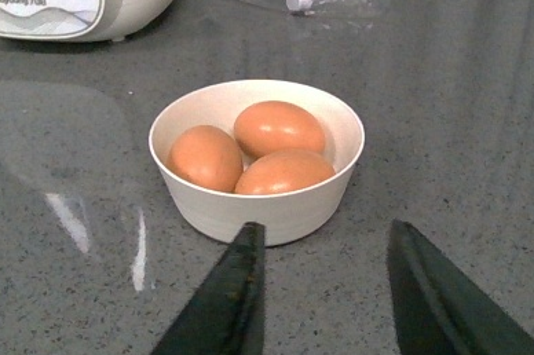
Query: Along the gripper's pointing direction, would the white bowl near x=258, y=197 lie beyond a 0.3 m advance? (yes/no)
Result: No
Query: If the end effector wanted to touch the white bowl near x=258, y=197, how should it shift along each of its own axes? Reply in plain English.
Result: Go 0.014 m left, 0.092 m down and 0.126 m forward.
